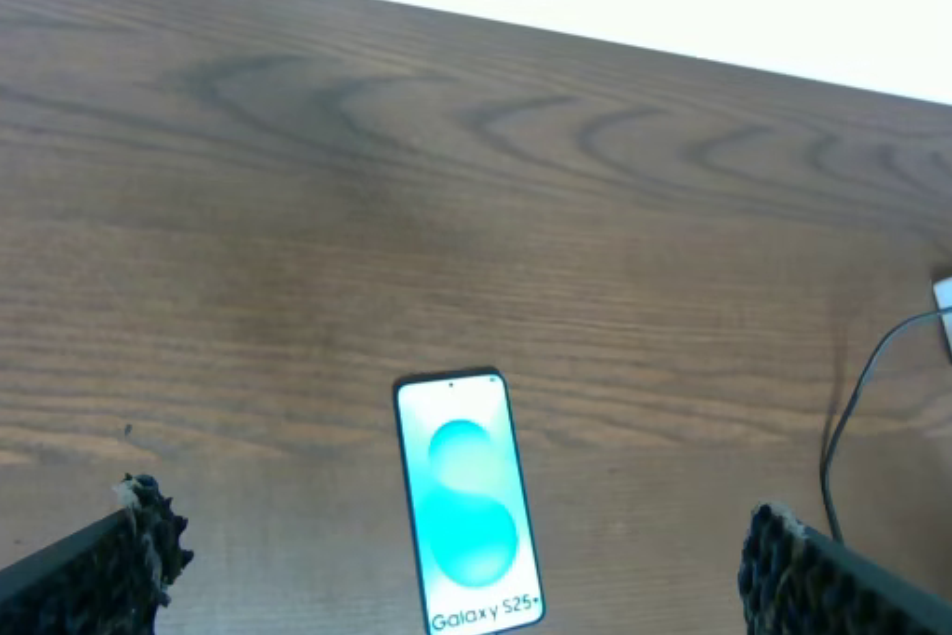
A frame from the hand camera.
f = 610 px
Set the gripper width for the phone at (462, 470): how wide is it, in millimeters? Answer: 72 mm
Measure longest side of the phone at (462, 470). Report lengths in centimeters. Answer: 16 cm
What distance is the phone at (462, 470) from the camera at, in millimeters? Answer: 380 mm
